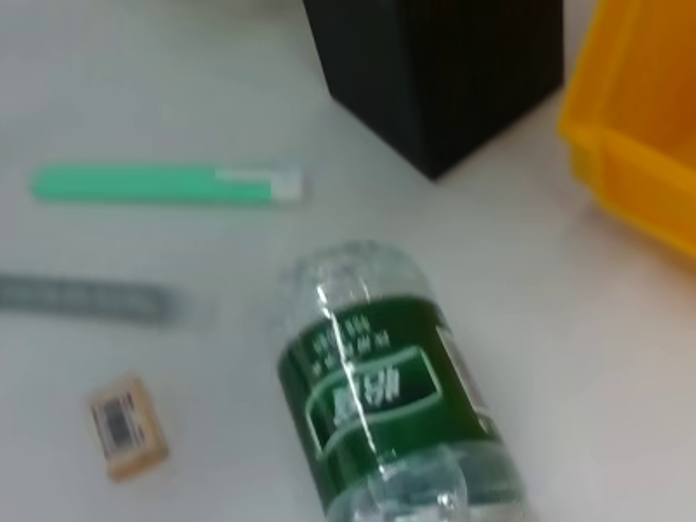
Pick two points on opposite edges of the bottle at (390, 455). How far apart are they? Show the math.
Actual size ≈ 5.5 cm
Opposite edges: (315, 481), (491, 422)
Size in pixels = √((491 - 315)² + (481 - 422)²) = 186 px
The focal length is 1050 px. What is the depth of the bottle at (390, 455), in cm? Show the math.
Depth = focal length · actual size / size in pixels = 1050 · 5.5 / 186 = 31.0 cm
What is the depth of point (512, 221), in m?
0.402
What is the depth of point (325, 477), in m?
0.314
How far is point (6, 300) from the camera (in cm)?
42.5
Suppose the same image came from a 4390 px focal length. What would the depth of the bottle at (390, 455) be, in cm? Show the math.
Depth = focal length · actual size / size in pixels = 4390 · 5.5 / 186 = 129.8 cm
